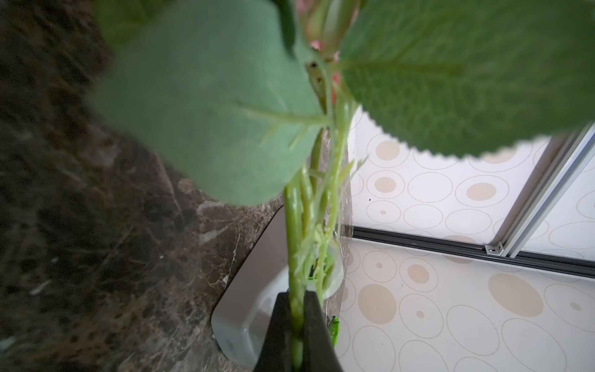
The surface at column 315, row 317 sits 8 cm from the camera.
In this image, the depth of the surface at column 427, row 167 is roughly 54 cm.
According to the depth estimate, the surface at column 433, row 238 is 68 cm from the camera.
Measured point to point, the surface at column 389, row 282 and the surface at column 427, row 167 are 34 cm apart.
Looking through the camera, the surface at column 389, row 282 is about 64 cm away.
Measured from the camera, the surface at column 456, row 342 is 51 cm away.
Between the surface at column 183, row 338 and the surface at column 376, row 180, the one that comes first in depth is the surface at column 183, row 338.
